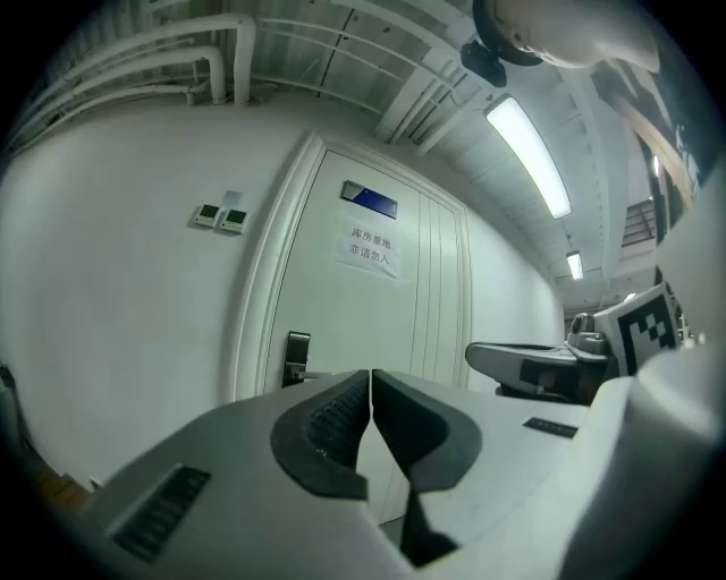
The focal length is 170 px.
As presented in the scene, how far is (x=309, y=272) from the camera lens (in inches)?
23.43

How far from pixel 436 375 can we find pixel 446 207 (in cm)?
101.5

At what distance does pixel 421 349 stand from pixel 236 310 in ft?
2.442

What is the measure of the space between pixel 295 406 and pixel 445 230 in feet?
3.618

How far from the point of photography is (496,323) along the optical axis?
1.058 meters

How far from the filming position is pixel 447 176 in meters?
1.145

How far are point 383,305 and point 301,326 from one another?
332 mm

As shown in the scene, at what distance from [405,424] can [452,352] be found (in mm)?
899

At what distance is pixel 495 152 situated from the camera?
946mm

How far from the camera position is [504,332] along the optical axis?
43.20 inches

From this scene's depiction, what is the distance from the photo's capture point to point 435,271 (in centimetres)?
85.6

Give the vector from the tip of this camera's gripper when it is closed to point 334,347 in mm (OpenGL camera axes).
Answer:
(-125, -161, -475)

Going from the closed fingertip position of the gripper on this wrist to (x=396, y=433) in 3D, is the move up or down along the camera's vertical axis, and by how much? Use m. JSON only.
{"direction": "down", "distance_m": 0.026}

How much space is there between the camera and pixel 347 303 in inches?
25.04

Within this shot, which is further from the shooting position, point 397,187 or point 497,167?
point 497,167

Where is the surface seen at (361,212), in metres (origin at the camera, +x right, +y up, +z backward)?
(-0.026, 0.336, -0.729)

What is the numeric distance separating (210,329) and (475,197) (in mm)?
1945

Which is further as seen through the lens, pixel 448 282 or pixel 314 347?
pixel 448 282

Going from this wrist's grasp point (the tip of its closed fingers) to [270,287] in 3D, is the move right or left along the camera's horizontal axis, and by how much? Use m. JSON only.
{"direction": "left", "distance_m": 0.324}

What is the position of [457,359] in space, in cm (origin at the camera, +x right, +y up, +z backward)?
(48.7, -39.1, -82.0)

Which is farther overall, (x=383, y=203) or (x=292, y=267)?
(x=383, y=203)

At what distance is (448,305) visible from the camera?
2.804 feet

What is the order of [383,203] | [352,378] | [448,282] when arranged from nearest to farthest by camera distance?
[352,378]
[383,203]
[448,282]

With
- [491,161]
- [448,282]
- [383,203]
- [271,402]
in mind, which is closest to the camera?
[271,402]

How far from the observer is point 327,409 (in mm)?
63

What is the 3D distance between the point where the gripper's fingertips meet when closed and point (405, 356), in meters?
0.656

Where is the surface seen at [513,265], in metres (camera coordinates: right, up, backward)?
(1.435, 0.213, -1.379)
